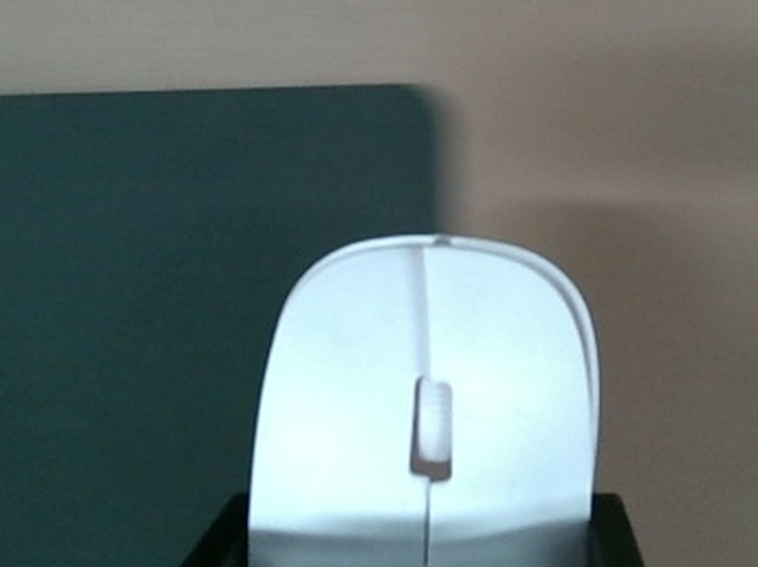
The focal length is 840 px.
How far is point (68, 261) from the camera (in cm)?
22.6
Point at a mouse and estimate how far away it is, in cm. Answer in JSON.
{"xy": [428, 413], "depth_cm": 13.3}
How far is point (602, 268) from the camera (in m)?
0.218
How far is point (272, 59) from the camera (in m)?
0.212
